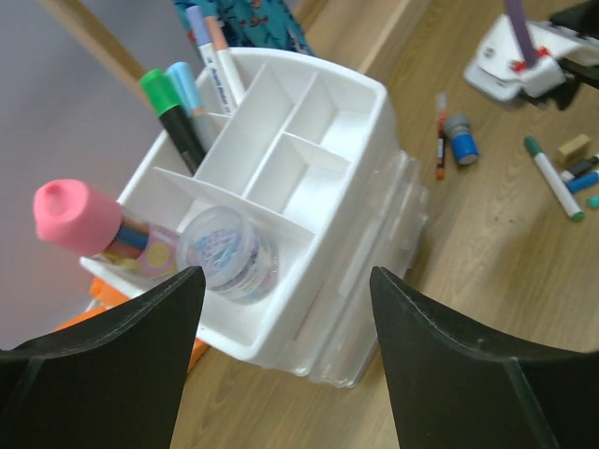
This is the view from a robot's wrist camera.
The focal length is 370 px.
**Estimate the left/right move needed to align the gripper with the green-capped marker at (x=161, y=93).
[A] 109 millimetres right [B] 109 millimetres left**
B

**Along the line the hand is pointing, how far ahead of the fingertips does the green-capped marker at (x=161, y=93) lie?
[A] 196 millimetres [B] 106 millimetres**
A

